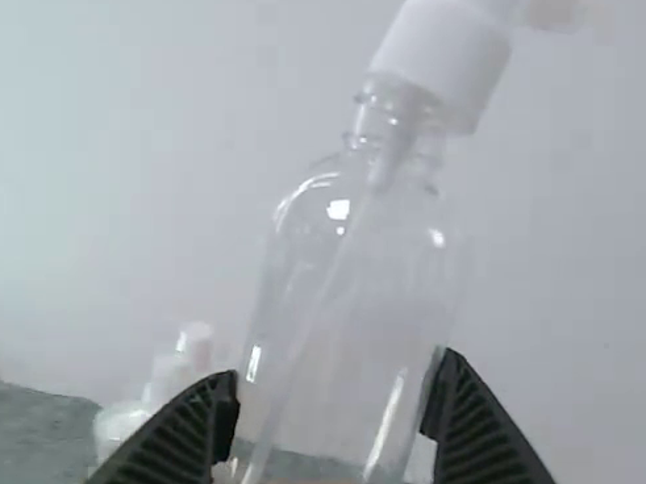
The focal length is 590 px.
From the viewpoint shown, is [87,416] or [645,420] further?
[87,416]

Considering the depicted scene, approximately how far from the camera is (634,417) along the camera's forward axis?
1.333ft

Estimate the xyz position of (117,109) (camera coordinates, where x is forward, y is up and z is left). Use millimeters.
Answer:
(492, 106, 165)

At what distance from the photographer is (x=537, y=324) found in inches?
16.49

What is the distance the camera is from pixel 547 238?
0.41m

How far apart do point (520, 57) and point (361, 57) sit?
0.11m

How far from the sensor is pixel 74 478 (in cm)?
44.9

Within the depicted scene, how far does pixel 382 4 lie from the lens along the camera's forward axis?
1.404 ft

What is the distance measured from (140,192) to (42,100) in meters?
0.11

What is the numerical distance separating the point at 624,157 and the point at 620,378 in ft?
0.50

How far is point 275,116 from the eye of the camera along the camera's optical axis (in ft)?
1.50

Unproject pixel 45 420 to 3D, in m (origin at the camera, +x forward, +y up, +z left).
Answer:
(0.536, -0.158, 0.245)

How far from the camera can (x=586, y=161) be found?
39.8 cm

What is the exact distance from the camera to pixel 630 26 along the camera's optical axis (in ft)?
1.25

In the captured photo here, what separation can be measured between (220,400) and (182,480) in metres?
0.02

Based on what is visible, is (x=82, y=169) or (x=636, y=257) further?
(x=82, y=169)

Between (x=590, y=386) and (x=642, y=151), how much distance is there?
0.545 feet

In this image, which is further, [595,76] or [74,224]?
[74,224]

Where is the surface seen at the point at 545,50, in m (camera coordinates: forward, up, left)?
(0.400, 0.130, -0.151)

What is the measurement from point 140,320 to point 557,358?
338mm

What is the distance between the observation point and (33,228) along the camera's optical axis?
1.731 ft
